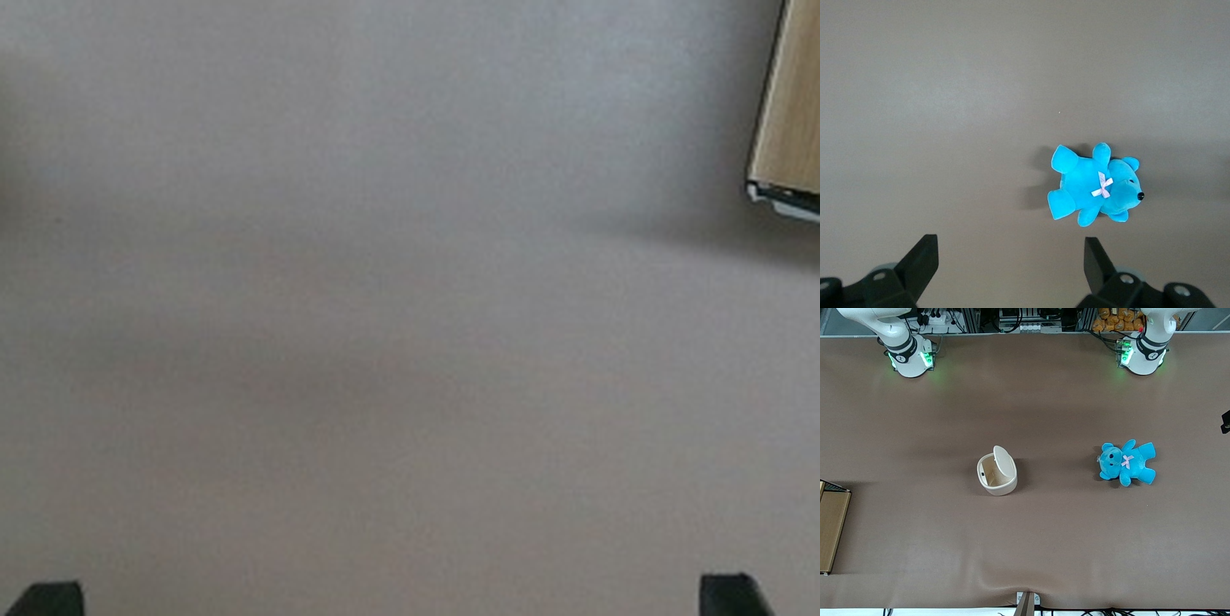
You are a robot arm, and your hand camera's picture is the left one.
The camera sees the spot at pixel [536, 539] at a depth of 671mm.
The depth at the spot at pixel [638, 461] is 655mm.
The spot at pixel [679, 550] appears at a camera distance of 666mm.
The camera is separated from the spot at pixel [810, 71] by 575mm.
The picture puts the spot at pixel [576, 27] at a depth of 600mm.
